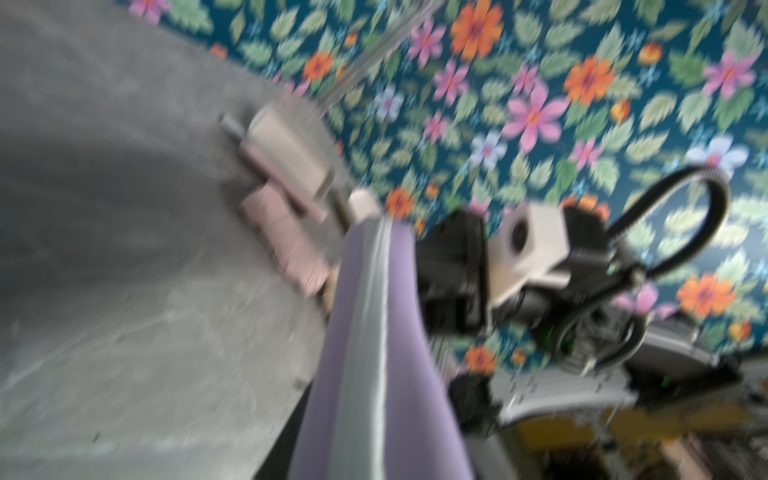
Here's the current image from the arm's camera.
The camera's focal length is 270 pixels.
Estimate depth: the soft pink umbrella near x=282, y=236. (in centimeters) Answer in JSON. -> {"answer_cm": 37}
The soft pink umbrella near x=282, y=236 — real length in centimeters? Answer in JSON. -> {"answer_cm": 16}
